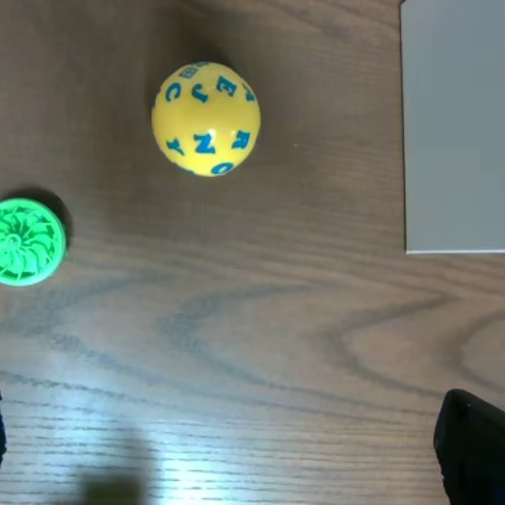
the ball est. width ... 2.4 in.
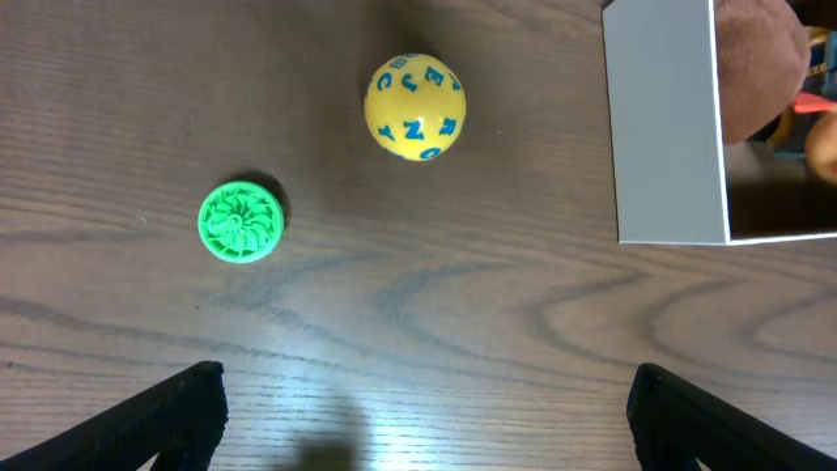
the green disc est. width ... 2.0 in.
